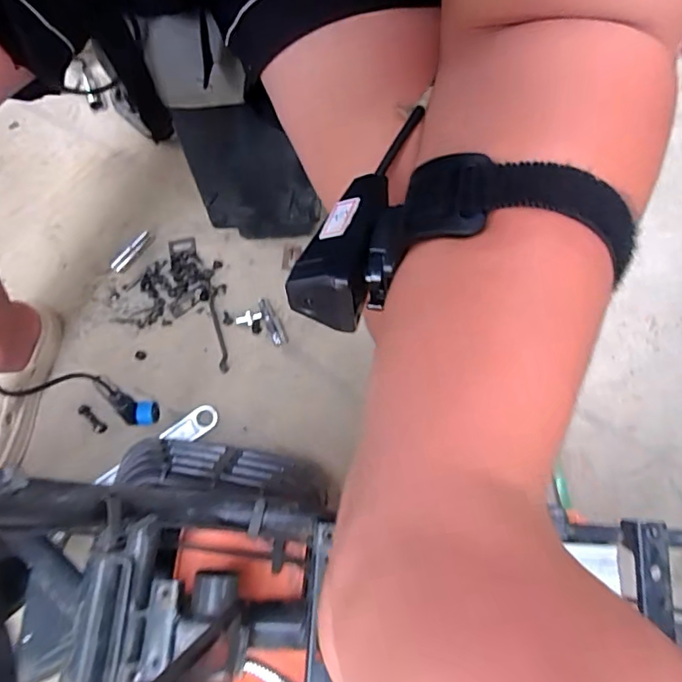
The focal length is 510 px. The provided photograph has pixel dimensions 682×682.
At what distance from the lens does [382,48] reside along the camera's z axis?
0.268 meters

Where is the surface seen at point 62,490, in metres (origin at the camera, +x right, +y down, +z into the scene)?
(-0.201, 0.108, 0.374)

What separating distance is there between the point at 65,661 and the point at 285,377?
0.442 m

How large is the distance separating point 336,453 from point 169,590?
1.228 ft

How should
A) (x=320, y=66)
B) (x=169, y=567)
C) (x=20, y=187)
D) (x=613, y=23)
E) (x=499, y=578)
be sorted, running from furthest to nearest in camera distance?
1. (x=20, y=187)
2. (x=169, y=567)
3. (x=320, y=66)
4. (x=613, y=23)
5. (x=499, y=578)

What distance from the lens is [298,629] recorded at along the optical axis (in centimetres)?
45.0

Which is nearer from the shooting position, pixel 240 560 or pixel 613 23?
pixel 613 23

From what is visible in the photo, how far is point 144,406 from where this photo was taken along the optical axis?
0.643m

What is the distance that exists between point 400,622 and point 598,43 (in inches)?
8.39

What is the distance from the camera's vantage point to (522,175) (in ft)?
0.572

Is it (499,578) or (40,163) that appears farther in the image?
(40,163)

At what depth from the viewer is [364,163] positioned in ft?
0.937

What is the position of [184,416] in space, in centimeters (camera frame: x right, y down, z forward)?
(-22.9, 11.1, 75.8)

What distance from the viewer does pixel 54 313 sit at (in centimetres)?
79.7

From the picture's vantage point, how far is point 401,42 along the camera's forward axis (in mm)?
261

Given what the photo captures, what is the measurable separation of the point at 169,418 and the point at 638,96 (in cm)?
70.1

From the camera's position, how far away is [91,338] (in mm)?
792

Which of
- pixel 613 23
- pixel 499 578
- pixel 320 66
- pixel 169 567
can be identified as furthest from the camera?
pixel 169 567

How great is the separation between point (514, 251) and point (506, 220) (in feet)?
0.047

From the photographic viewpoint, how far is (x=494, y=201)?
173 millimetres

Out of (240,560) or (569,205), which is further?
(240,560)

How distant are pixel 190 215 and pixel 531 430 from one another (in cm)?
80.1

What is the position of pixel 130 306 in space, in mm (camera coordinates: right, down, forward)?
(-327, -53, 805)
